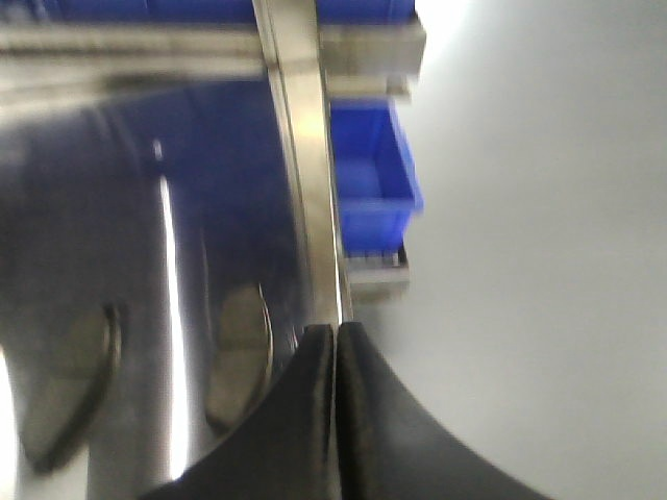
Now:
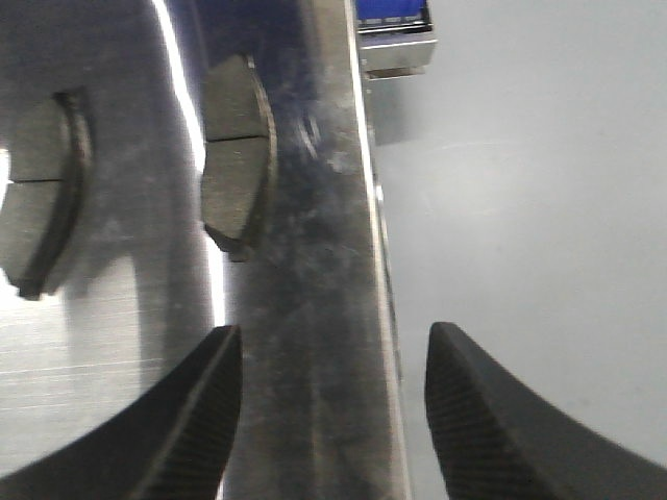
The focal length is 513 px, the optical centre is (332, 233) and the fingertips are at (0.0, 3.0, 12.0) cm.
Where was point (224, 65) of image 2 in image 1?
[241, 293]
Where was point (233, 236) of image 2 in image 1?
[231, 420]
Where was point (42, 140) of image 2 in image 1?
[86, 343]
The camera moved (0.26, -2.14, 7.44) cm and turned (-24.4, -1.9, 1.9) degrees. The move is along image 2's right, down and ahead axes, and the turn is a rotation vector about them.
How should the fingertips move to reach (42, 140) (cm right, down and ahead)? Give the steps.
Match in image 1: (86, 343)
Lens distortion: small
Corrected for the turn = (86, 343) rotated by (24.4, 1.9, -1.9) degrees = (107, 129)
Shift in x = 107 − 42 = 65 px
Pixels from centre = 107 − 332 = -225 px
Depth = (focal length × move right − pixels from centre × move ahead) ÷ shift = (513 × 0.26 − (-225) × 7.44) ÷ 65 = (133.38 − (-1674)) ÷ 65 = 1807.38 ÷ 65 = 27.8 cm
Right of the camera ≈ -15.6 cm
Down from the camera ≈ -5.0 cm
From the fingertips = (right, down, depth) − fingertips = (-15.6, -5.0, 27.8) − (0.0, 3.0, 12.0) = (-15.6, -8.0, 15.8) cm
Between the fingers? no
